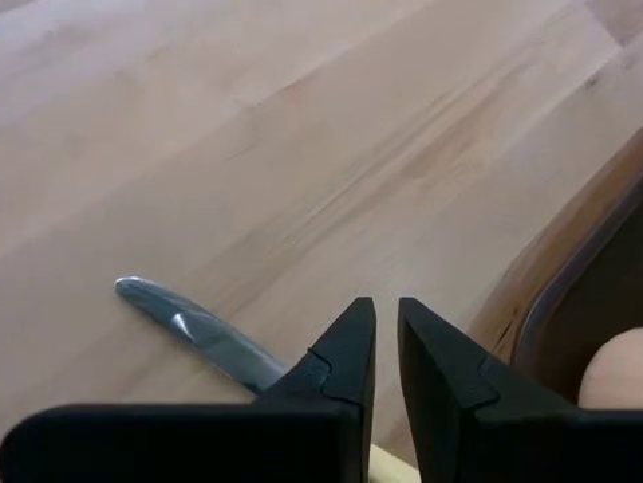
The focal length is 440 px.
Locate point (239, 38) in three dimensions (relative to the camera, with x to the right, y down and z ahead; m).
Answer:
(-0.039, -0.096, 0.208)

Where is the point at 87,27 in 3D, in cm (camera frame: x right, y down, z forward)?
(-10.1, -9.3, 19.5)

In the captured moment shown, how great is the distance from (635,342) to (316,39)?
202 mm

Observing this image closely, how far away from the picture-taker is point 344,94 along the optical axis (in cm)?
21.3

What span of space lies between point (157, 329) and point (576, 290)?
19.4 cm

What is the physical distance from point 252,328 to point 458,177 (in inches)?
4.86

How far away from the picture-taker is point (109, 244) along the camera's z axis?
6.82 inches

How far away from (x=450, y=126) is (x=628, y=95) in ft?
0.44

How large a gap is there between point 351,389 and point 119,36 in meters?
0.20

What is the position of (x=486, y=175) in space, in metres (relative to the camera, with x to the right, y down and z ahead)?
(0.085, -0.034, 0.218)

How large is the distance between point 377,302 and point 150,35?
15.6cm

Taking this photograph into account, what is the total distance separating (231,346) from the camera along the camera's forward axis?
0.563 feet

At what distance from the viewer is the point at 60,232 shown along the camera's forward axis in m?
0.17

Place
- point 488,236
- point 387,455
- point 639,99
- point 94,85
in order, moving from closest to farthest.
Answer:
point 387,455 < point 94,85 < point 488,236 < point 639,99

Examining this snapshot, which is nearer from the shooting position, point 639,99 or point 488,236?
point 488,236

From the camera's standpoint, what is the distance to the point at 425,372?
7.9 cm

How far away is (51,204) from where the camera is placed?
0.568 ft

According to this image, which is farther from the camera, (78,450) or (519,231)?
(519,231)

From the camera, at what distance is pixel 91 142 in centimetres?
18.2

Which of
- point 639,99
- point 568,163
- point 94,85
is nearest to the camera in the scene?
point 94,85

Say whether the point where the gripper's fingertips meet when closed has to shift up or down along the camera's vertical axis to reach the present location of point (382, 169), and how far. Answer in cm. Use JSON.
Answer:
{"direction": "up", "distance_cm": 5.4}

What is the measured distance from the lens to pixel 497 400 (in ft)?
0.19

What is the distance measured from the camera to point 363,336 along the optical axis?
0.08 m

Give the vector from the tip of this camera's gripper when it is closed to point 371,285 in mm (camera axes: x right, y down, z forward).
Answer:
(5, -1, 82)

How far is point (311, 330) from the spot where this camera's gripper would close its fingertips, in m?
0.08

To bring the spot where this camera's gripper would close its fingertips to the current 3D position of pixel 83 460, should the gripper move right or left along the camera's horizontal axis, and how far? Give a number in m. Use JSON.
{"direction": "left", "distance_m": 0.037}

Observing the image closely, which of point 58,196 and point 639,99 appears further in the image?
point 639,99
